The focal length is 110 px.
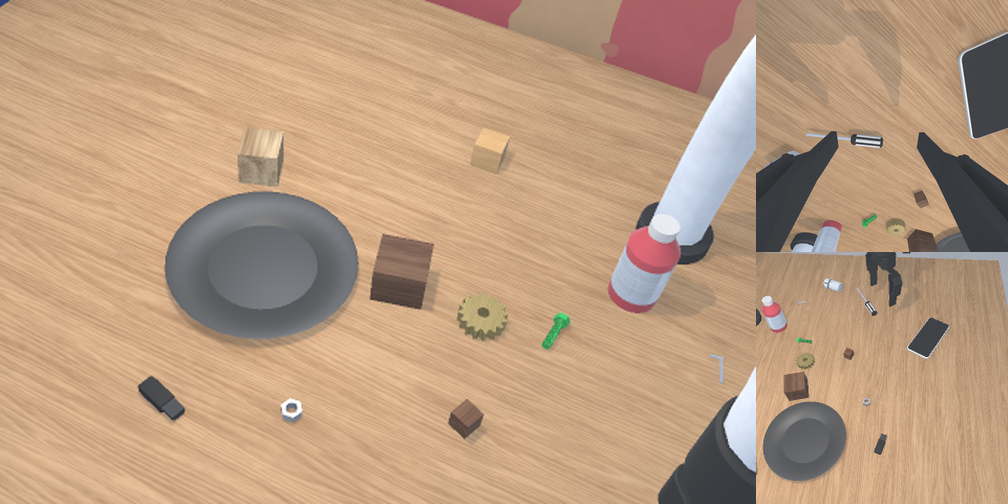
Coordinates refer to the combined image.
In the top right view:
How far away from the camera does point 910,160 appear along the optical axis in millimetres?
248

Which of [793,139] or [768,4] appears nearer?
[768,4]

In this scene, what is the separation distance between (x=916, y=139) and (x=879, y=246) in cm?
41.1

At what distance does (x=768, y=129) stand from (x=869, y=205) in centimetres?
29.0

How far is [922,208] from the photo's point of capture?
0.308m

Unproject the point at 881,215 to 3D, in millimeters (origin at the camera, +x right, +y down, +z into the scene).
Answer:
(-2, 250, 317)

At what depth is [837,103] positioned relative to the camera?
0.201m

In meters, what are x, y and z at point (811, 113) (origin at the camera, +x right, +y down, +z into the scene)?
(-0.129, -0.022, 0.208)

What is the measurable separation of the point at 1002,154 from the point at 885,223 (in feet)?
1.141

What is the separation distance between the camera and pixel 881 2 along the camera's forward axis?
15.1 centimetres

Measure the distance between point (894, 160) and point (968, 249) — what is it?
44.9 cm

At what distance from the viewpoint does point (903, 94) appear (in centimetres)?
19.6

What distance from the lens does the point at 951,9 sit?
154 mm

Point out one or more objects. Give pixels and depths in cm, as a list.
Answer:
- phone (985, 86): 18.4 cm
- bolt (868, 220): 31.0 cm
- gear (896, 227): 31.2 cm
- screwdriver (858, 140): 20.5 cm
- block (921, 199): 26.4 cm

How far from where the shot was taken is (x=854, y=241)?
367 mm

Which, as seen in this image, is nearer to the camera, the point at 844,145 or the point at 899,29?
the point at 899,29

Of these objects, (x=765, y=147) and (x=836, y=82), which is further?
(x=765, y=147)

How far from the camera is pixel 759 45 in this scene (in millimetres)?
169
